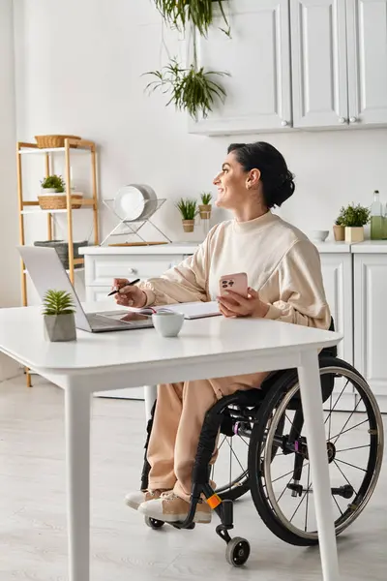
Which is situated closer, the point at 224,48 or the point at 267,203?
the point at 267,203

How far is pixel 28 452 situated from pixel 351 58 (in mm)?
2401

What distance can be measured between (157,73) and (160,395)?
2704 millimetres

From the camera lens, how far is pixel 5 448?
147 inches

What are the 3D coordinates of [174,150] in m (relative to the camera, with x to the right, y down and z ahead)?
(-0.11, -0.79, 4.95)

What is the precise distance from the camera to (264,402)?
238 centimetres

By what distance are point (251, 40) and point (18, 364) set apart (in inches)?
93.2

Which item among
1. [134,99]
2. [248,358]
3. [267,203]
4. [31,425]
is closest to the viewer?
[248,358]

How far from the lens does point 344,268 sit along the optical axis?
13.7ft

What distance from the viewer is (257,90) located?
4.40 m

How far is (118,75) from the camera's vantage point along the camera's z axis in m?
5.02

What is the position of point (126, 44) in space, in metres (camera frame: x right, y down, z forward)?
(-0.38, -1.41, 4.99)

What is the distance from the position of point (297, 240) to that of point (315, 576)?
3.25ft

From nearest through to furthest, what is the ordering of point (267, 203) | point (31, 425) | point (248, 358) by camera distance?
point (248, 358) < point (267, 203) < point (31, 425)

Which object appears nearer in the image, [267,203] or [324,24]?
[267,203]

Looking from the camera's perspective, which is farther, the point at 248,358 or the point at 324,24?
the point at 324,24

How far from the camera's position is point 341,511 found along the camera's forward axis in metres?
2.70

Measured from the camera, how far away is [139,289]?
2834 mm

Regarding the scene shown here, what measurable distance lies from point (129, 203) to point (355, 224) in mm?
1242

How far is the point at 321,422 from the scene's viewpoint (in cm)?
227

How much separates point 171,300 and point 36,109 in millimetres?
2743

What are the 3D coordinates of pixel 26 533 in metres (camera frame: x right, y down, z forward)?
(-0.54, 0.78, 2.81)

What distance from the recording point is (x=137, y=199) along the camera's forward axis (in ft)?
15.7
